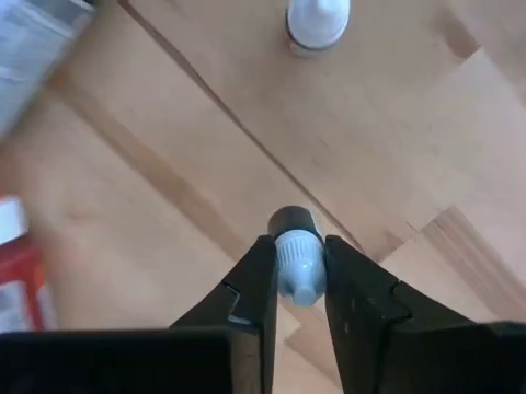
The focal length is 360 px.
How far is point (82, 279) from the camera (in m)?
0.16
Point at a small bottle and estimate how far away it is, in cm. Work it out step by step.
Position in the image: (316, 16)
Edge pixels: (286, 27), (345, 27)
Size in pixels = 345 − 286 = 59 px
Real size ≈ 1.9 cm
Distance = focal length × real size ÷ size in pixels = 360 × 1.9 ÷ 59 = 11.6 cm
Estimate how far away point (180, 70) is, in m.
0.14
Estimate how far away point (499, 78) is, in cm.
13.7
